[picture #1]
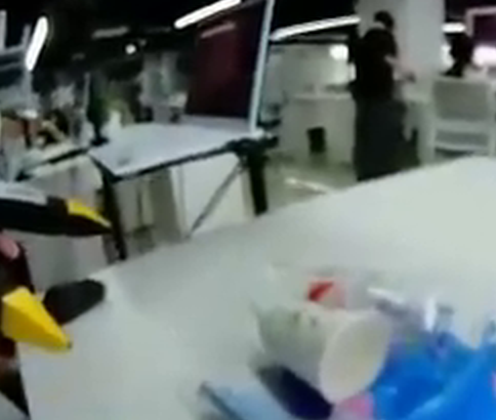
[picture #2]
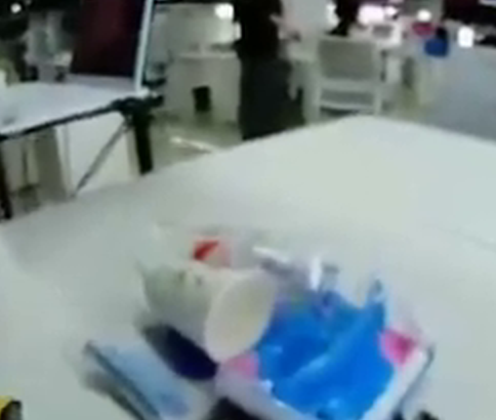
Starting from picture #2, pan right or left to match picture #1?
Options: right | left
left
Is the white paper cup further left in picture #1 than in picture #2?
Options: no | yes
no
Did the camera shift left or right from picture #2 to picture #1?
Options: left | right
left
